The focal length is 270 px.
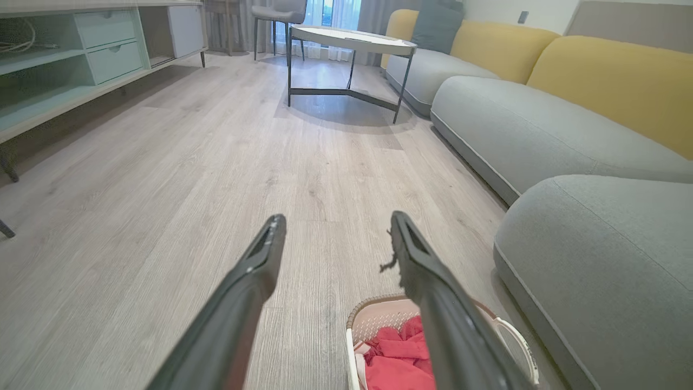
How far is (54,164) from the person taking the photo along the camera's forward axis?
945mm

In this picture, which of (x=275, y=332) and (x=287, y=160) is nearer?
(x=275, y=332)

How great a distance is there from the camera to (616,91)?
1.214 m

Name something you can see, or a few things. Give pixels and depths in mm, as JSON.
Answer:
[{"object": "basket", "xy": [379, 317], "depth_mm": 501}, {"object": "round coffee table", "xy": [352, 40], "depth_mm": 1522}]

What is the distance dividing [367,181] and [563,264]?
71.4 centimetres

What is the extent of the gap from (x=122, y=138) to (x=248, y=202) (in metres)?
0.757

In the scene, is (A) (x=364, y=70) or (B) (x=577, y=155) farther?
(A) (x=364, y=70)

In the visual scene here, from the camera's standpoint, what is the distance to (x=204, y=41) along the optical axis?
7.178 feet

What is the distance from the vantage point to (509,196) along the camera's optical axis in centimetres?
100.6

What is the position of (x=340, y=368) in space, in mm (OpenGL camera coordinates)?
(-7, -367, -518)

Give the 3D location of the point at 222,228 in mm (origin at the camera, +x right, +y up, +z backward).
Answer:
(-367, -131, -792)

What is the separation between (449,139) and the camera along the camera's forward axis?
1493 mm

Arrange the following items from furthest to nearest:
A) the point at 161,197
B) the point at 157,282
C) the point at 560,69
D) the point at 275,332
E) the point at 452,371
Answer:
the point at 560,69 > the point at 161,197 > the point at 157,282 > the point at 275,332 > the point at 452,371

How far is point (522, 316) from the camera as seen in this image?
660 millimetres

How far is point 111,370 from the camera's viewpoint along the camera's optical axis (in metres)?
0.465

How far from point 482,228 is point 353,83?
203.1 centimetres

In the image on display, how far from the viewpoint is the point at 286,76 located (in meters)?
2.455

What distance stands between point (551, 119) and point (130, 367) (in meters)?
1.387
